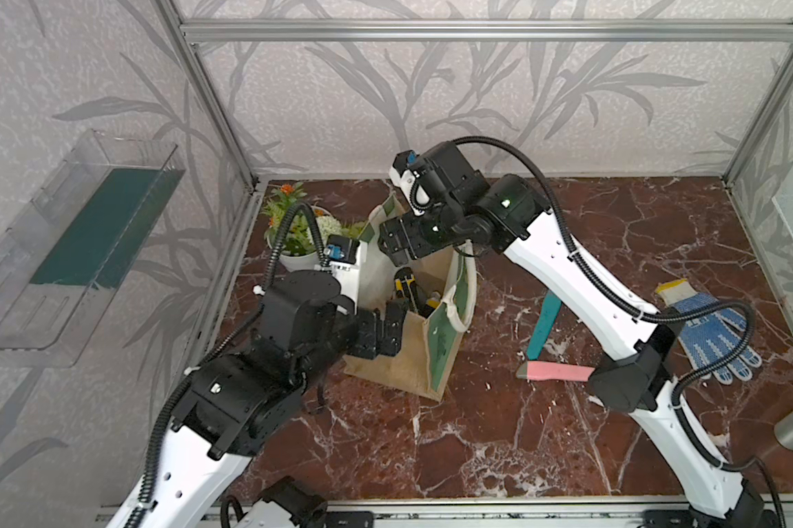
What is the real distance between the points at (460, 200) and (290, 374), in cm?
26.2
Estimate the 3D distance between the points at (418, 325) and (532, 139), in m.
0.626
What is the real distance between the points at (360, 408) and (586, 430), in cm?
38.7
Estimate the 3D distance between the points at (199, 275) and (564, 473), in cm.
81.9
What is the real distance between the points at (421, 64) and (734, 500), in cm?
90.3
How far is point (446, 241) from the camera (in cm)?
67.3
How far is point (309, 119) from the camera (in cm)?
114.1
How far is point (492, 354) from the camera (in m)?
0.942
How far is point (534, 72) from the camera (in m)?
1.066
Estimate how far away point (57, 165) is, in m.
0.703
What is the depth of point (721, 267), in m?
1.069
